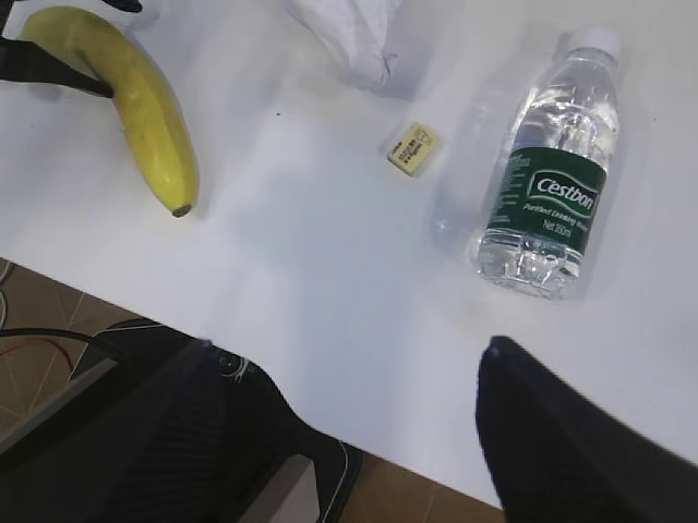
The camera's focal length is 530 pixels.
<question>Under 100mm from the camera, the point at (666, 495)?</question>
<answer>Yes</answer>
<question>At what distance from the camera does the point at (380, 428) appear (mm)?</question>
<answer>354mm</answer>
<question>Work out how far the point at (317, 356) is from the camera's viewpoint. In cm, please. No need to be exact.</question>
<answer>36cm</answer>
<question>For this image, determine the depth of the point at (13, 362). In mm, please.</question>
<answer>1218mm</answer>
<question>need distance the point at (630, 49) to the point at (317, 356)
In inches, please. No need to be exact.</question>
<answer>12in</answer>
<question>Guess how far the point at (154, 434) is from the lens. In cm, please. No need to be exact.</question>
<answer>8cm</answer>
